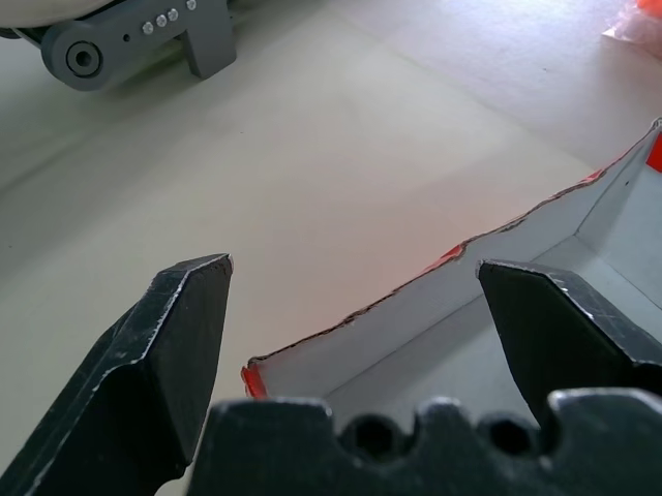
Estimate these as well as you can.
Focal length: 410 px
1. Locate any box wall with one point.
x=435, y=311
